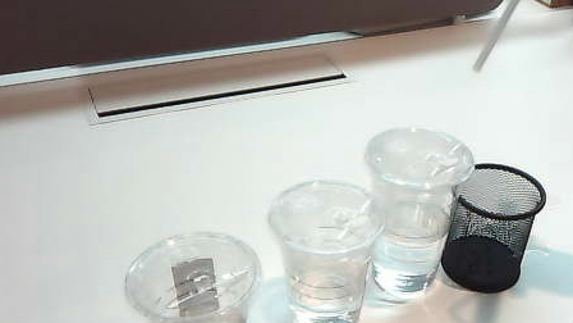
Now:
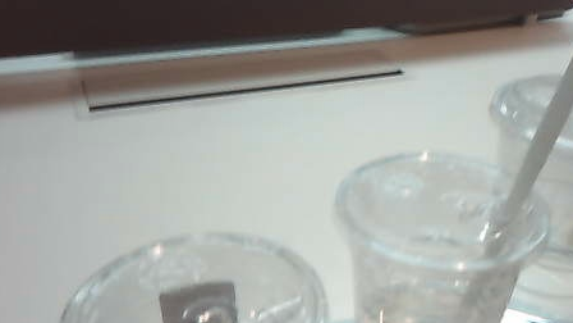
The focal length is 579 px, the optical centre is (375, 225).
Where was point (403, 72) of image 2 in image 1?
[346, 75]
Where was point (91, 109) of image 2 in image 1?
[99, 115]
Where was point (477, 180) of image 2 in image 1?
[351, 198]
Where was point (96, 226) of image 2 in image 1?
[118, 212]
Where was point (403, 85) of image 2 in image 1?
[346, 87]
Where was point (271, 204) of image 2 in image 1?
[239, 194]
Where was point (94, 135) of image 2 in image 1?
[106, 138]
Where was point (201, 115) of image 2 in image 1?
[185, 120]
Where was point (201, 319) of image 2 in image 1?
[196, 280]
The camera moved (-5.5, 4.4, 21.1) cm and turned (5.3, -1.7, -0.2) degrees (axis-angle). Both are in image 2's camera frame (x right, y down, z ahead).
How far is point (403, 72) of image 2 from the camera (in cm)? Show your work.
Match in image 1: (346, 75)
Lens distortion: small
With the camera's turn undone = (346, 75) rotated by (-5.3, 1.7, 0.2) degrees = (364, 131)
Disparity in y = 131 - 72 = 59 px
Pixels from centre = 131 - 225 = -94 px
Depth = (focal length × move down - pixels from centre × move ahead) / disparity = (579 × 4.4 - (-94) × 21.1) / 59 = (2547.6 - (-1983.4)) / 59 = 4531 / 59 = 76.8 cm
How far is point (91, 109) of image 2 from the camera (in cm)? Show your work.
Match in image 1: (99, 115)
Lens distortion: small
With the camera's turn undone = (99, 115) rotated by (-5.3, 1.7, 0.2) degrees = (124, 170)
Disparity in y = 170 - 109 = 61 px
Pixels from centre = 170 - 225 = -55 px
Depth = (focal length × move down - pixels from centre × move ahead) / disparity = (579 × 4.4 - (-55) × 21.1) / 61 = (2547.6 - (-1160.5)) / 61 = 3708.1 / 61 = 60.8 cm
